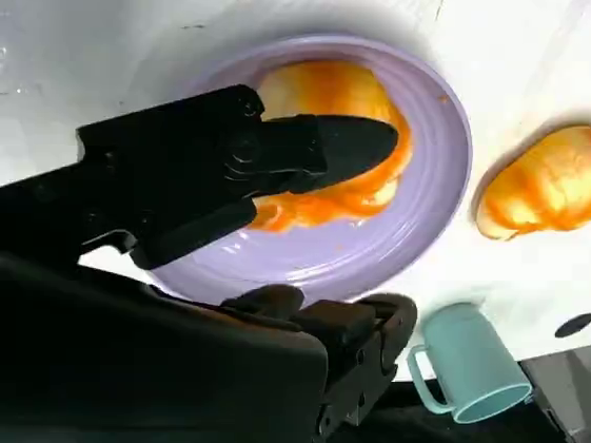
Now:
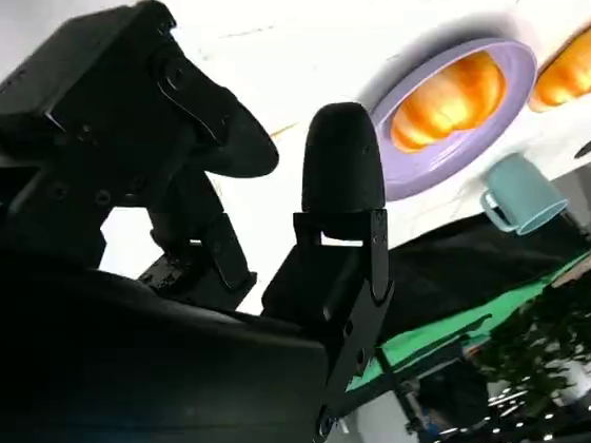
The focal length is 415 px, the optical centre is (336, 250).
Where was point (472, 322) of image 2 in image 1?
out of view
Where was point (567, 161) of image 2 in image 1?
[544, 338]
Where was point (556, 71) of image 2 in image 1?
[513, 174]
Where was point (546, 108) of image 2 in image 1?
[499, 231]
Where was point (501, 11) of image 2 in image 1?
[409, 20]
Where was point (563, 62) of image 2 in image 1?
[522, 163]
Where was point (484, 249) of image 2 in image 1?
[440, 434]
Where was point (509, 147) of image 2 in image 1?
[454, 290]
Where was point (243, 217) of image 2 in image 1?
out of view
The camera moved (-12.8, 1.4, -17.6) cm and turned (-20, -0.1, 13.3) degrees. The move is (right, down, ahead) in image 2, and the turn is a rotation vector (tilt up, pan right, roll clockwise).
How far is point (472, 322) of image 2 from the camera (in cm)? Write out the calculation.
Match in image 1: out of view, so can't triangulate
Depth by eye ≈ 117.0 cm
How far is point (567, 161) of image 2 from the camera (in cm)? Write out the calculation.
Match in image 1: (544, 338)
Lens distortion: small
Corrected for the turn = (544, 338) rotated by (20, 0.1, -13.3) degrees = (544, 142)
Disparity in x = 544 − 567 = -23 px
Pixels from centre = 544 − 336 = 208 px
Depth = (focal length × move right − pixels from centre × move ahead) / disparity = (415 × (-12.8) − 208 × (-17.6)) / (-23) = (-5312 − (-3660.8)) / (-23) = -1651.2 / (-23) = 71.8 cm
